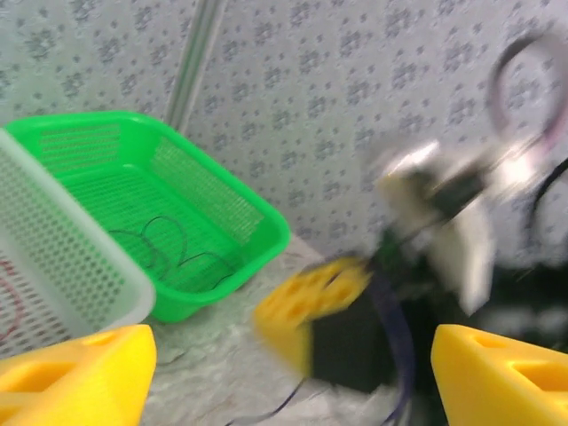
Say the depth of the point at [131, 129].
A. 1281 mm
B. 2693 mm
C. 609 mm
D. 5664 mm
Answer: C.
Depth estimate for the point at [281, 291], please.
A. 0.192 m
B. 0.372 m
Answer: A.
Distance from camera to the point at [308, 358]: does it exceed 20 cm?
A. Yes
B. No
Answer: B.
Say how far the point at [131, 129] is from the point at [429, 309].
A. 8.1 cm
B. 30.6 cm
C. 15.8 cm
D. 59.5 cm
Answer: D.
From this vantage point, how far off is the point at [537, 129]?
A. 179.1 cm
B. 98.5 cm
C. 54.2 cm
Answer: C.
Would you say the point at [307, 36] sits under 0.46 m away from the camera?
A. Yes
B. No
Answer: B.
